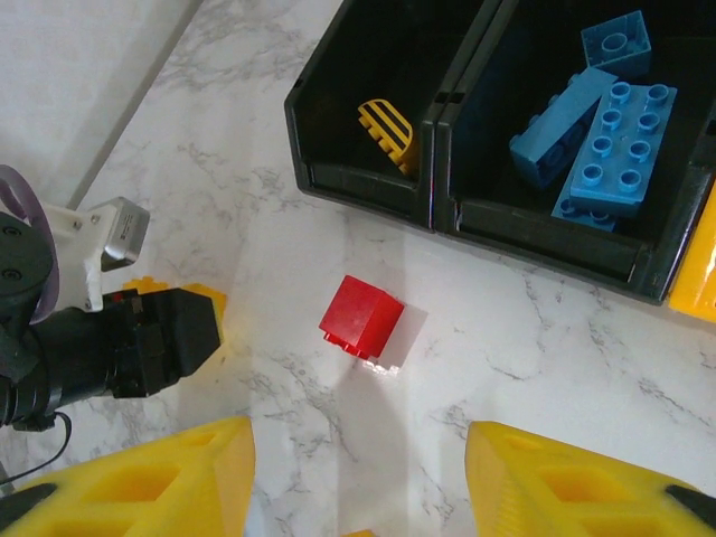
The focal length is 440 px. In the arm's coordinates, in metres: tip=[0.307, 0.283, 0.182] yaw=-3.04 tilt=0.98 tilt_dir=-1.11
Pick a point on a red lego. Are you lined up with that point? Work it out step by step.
Red lego: at (359, 321)
Where the gripper would land if lowered vertically: (513, 469)
Gap right in the image ≈ -0.071 m
Gap up in the image ≈ 0.082 m
Image right, in the arm's axes = (cos(yaw), sin(yaw)) = (cos(-3.04), sin(-3.04)) = (-0.995, -0.101)
Image up, in the arm's axes = (-sin(yaw), cos(yaw)) = (0.101, -0.995)
Move = gap right × image right + gap up × image up = -0.071 × (-0.995, -0.101) + 0.082 × (0.101, -0.995) = (0.079, -0.074) m
New position = tip + move = (0.307, 0.283) + (0.079, -0.074) = (0.386, 0.209) m
Length of the move = √(0.079² + (-0.074)²) = 0.108 m
Lined up (within 0.02 m)? 0.108 ≥ 0.02, so no
